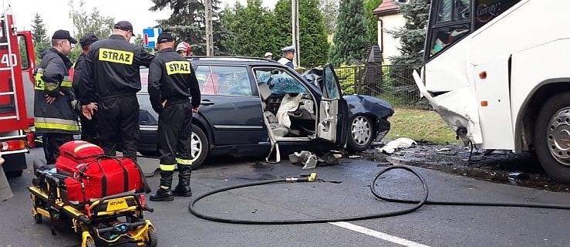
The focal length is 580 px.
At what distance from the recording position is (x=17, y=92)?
7039mm

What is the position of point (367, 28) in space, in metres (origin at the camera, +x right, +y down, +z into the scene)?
(3.86, -4.45, 26.92)

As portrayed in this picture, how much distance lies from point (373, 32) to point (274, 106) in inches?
943

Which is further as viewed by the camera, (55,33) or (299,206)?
(55,33)

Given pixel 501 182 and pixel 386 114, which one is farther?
pixel 386 114

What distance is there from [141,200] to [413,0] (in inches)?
548

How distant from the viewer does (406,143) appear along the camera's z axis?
34.7ft

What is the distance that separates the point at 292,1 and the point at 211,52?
3421 mm

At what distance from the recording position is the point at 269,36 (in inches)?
1147

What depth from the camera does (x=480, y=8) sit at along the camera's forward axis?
757cm

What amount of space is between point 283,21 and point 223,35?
3.84 m

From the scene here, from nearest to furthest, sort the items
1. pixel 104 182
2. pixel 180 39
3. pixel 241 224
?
pixel 104 182 → pixel 241 224 → pixel 180 39

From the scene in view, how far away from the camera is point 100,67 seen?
6285 millimetres

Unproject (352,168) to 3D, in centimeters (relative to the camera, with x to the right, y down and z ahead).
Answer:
(100, 67, 855)

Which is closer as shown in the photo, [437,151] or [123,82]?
[123,82]

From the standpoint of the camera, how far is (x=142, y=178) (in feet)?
16.2

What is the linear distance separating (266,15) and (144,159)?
73.6 ft

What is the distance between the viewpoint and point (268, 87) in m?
9.48

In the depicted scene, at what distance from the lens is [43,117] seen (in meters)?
7.22

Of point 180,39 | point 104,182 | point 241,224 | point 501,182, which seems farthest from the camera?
point 180,39

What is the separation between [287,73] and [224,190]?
9.59ft

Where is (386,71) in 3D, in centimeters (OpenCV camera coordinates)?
(313, -161, 1784)

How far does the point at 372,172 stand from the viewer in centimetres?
820
